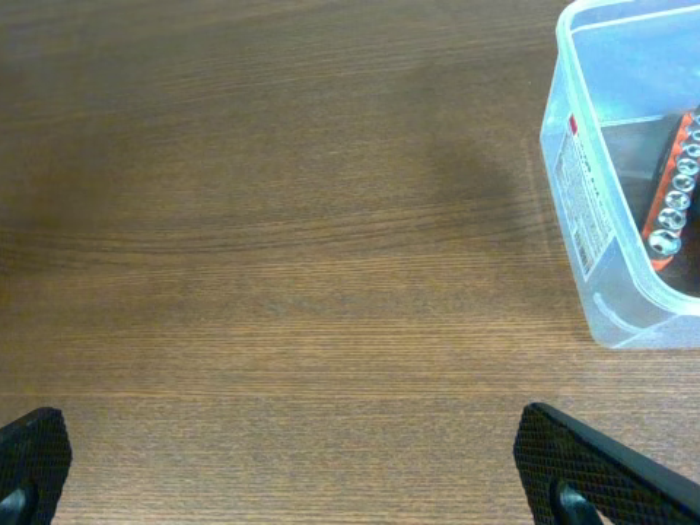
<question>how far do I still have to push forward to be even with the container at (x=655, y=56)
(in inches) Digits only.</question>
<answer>9.3</answer>
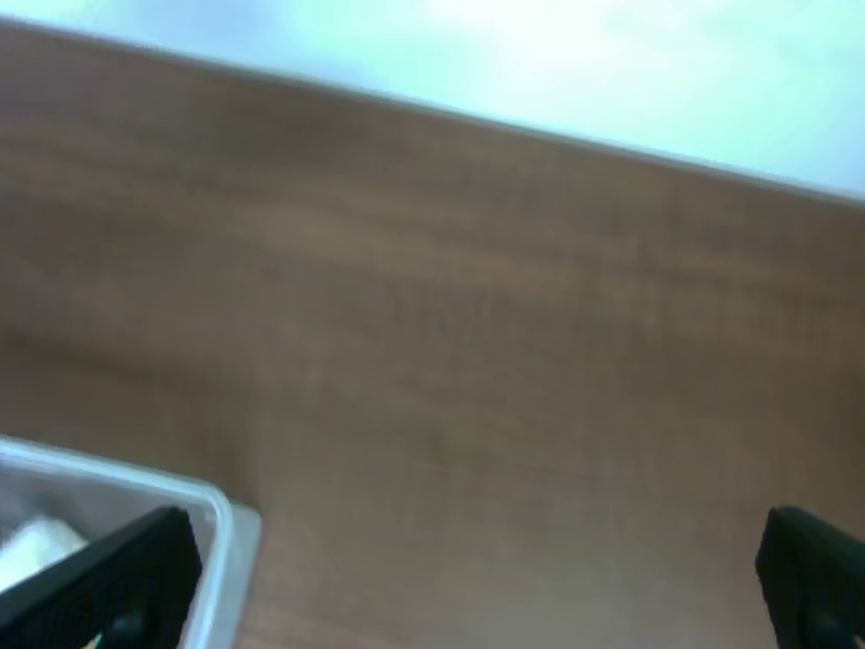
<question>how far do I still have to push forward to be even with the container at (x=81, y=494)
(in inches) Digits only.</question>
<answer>8.7</answer>
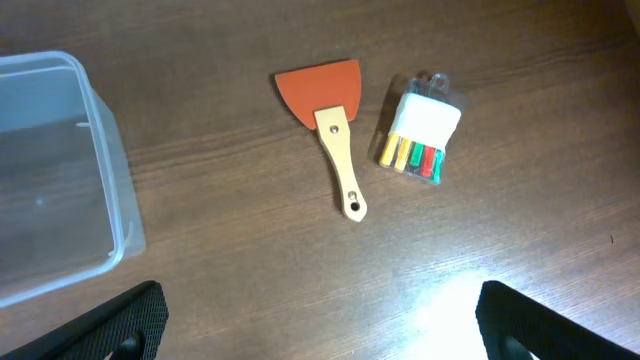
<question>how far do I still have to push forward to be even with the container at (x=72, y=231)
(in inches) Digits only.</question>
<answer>8.2</answer>
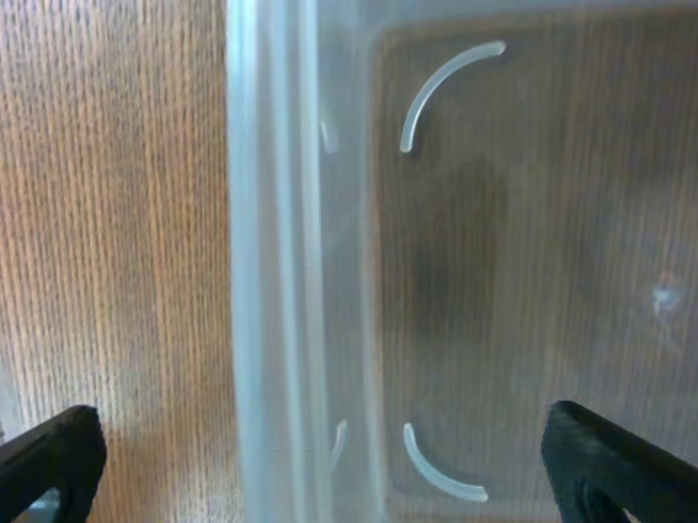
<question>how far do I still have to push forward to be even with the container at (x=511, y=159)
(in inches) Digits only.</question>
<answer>2.7</answer>
